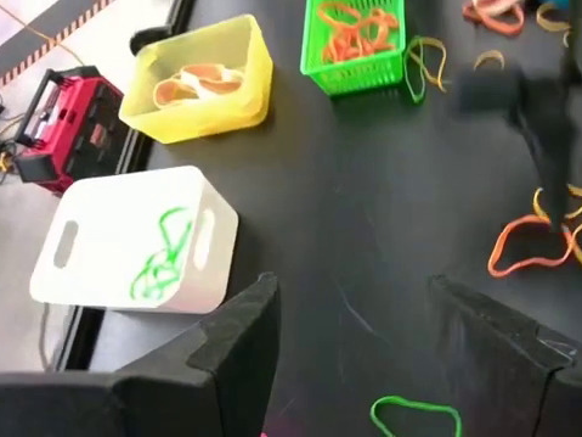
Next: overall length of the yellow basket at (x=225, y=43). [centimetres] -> My estimate is 20.3 cm.
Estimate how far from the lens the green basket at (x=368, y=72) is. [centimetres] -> 42.5 cm or so.
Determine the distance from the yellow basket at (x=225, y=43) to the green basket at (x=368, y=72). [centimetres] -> approx 21.3 cm
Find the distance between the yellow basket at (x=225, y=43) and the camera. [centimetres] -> Roughly 51.7 cm from the viewpoint.
